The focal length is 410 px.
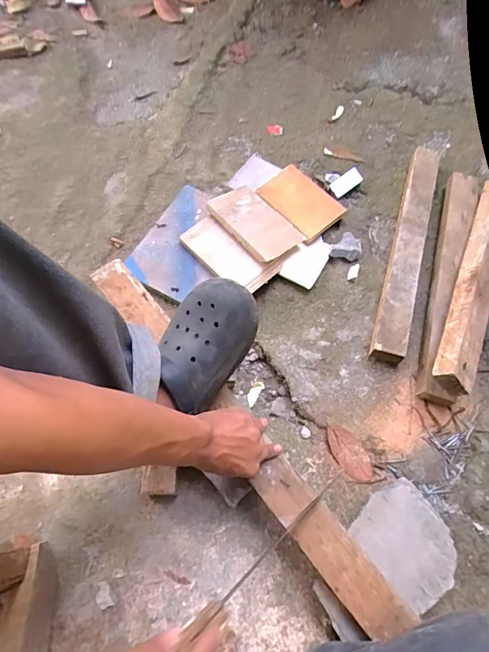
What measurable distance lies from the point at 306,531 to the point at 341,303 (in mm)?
429

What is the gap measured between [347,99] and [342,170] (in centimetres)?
25.1

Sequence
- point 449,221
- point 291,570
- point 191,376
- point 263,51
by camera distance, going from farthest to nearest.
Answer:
point 263,51 → point 449,221 → point 291,570 → point 191,376

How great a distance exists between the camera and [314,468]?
67.2 centimetres

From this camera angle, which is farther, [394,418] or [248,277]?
[248,277]

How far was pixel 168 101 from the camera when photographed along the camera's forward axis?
3.631 ft

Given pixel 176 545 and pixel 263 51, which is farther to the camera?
pixel 263 51

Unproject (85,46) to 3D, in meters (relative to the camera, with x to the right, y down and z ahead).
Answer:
(-0.472, -0.832, 1.229)

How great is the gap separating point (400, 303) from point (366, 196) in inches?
12.10

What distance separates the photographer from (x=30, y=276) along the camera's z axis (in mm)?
314

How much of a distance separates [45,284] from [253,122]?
2.910ft

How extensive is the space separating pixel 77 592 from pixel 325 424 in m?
0.453

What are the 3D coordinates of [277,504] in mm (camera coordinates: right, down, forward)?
(44, 236, 547)

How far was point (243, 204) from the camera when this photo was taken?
0.857 m

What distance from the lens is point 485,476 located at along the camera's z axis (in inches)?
25.79

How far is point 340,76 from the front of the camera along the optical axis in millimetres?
1137

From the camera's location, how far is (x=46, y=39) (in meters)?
1.247

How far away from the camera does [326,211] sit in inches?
33.70

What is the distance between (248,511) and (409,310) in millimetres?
442

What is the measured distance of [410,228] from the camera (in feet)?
2.743

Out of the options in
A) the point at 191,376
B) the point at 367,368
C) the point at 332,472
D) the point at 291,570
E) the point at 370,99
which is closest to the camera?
the point at 191,376

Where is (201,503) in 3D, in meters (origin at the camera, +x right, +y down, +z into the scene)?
(-0.066, 0.276, 0.642)

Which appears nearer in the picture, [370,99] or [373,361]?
[373,361]
